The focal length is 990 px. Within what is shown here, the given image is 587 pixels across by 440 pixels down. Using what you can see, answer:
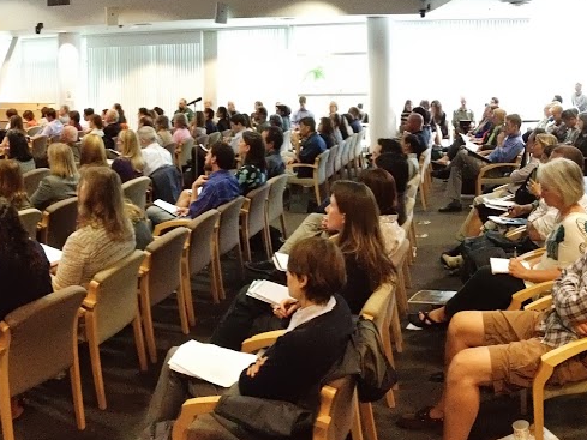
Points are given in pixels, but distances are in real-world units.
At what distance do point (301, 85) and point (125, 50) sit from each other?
3930 millimetres

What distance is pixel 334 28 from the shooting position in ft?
71.1

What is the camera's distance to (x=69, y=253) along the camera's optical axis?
4.71 metres

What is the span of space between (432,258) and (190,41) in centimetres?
1306

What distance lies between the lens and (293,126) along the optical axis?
16.9 meters

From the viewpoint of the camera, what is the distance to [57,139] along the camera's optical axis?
516 inches

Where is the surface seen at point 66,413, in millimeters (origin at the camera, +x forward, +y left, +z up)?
(4567, 1066, -914)

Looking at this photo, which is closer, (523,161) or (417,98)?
(523,161)

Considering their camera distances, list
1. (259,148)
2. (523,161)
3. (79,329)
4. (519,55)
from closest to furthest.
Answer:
(79,329) < (259,148) < (523,161) < (519,55)

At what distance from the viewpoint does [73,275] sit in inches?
185

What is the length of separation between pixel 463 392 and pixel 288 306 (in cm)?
74

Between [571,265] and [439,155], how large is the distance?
1028 centimetres

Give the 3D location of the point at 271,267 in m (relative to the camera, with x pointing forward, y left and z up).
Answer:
(5.41, 0.12, -0.26)

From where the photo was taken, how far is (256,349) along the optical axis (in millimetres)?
3948

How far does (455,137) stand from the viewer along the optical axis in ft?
48.9

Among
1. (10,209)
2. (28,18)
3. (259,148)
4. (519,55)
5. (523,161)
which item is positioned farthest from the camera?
(519,55)

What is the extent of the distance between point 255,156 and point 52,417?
13.1 ft

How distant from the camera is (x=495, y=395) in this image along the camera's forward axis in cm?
486

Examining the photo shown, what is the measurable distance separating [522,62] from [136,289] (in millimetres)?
19630

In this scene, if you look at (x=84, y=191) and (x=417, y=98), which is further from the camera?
(x=417, y=98)

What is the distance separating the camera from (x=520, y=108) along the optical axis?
23.6 metres

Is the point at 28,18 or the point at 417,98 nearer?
the point at 28,18

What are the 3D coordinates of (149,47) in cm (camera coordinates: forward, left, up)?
(2090, 306, 369)
